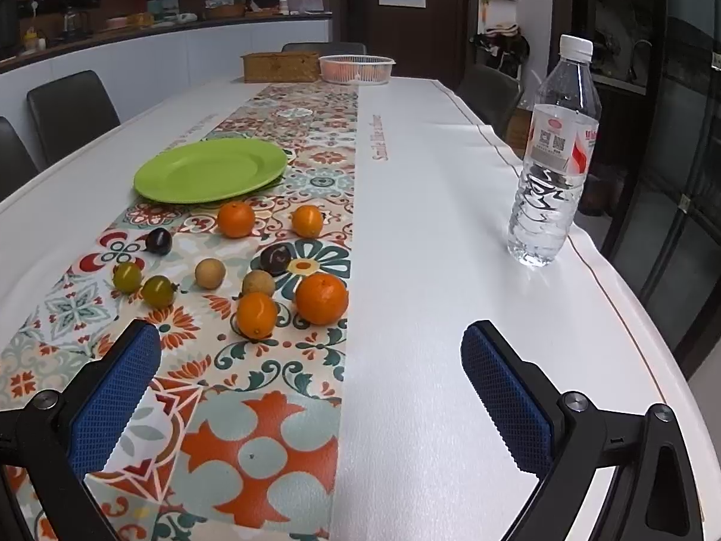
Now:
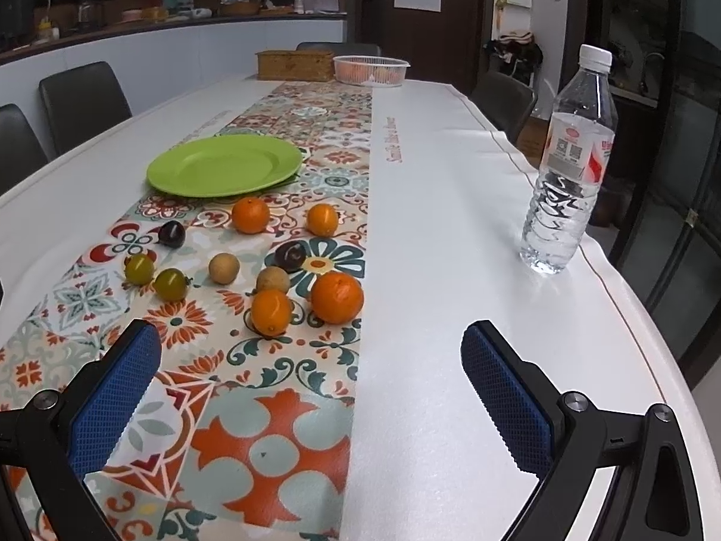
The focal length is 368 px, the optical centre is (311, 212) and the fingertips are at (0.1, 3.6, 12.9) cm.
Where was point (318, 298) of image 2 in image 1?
[302, 300]
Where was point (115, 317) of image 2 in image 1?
[105, 325]
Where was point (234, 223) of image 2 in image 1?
[220, 228]
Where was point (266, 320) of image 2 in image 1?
[251, 323]
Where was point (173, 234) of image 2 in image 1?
[160, 241]
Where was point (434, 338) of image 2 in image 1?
[424, 332]
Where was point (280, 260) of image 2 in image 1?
[265, 263]
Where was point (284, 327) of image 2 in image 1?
[269, 330]
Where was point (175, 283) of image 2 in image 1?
[162, 290]
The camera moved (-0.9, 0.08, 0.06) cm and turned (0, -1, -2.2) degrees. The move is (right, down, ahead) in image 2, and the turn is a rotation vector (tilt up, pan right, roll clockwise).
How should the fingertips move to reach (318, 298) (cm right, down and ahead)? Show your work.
In image 1: (302, 300)
Lens distortion: small
With the camera's turn undone = (302, 300) rotated by (0, 1, 2.2) degrees = (305, 300)
Shift in x = 305 - 318 = -13 px
Pixels from centre = 305 - 311 = -6 px
Depth = (focal length · move right - pixels from centre · move ahead) / shift = (368 · (-0.9) - (-6) · 0.06) / (-13) = (-331.2 - (-0.36)) / (-13) = -330.84 / (-13) = 25.4 cm
Right of the camera = (x - centre x) · depth / focal length = (318 - 311) · 25.4 / 368 = 0.5 cm
Down from the camera = (y - centre y) · depth / focal length = (298 - 212) · 25.4 / 368 = 5.9 cm
Offset = (right, down, depth) - fingertips = (0.5, 5.9, 25.4) - (0.1, 3.6, 12.9) = (0.4, 2.3, 12.5) cm
If I closed now, would that point be between the fingertips? no
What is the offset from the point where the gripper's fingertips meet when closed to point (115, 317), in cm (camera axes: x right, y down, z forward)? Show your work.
In image 1: (105, 325)
Lens distortion: too large to triangulate
Estimated depth ≈ 26.5 cm
Right of the camera ≈ -16.2 cm
Down from the camera ≈ 8.7 cm
Offset = (right, down, depth) - fingertips = (-16.2, 8.7, 26.5) - (0.1, 3.6, 12.9) = (-16.3, 5.1, 13.6) cm
If I closed now, would that point be between the fingertips? no
